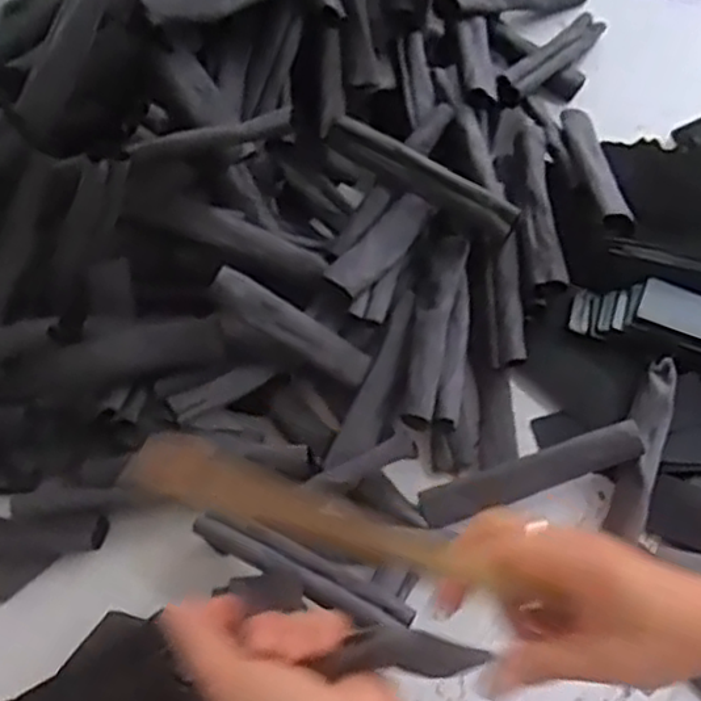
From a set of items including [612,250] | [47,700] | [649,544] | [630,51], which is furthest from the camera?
[630,51]

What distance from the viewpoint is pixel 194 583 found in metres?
0.752

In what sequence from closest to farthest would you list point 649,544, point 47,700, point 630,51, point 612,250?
point 47,700
point 649,544
point 612,250
point 630,51

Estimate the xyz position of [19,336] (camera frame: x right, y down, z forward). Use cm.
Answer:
(-25.8, -0.9, 69.3)

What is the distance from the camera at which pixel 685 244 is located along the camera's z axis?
29.90 inches

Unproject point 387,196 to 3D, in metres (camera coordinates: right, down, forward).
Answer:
(0.037, -0.143, 0.808)

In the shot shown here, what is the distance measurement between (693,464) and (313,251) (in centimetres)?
38.5

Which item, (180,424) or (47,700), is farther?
(180,424)

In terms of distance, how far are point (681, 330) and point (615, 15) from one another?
43.9cm

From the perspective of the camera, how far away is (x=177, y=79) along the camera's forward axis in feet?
2.380

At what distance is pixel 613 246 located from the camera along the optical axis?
767 millimetres

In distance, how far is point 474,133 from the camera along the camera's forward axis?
827 mm

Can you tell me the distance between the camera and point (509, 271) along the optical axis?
0.763 metres

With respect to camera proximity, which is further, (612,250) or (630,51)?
(630,51)

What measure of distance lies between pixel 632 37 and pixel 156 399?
66.5 centimetres

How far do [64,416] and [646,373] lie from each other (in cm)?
50.2

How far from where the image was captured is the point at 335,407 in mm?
783

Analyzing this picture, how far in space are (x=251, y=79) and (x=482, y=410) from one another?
35.2cm

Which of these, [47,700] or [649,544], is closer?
[47,700]

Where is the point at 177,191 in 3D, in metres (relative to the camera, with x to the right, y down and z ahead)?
(-0.143, -0.132, 0.742)

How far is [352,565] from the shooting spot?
0.687 metres

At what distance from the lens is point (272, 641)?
40.6cm

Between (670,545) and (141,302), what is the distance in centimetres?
52.2
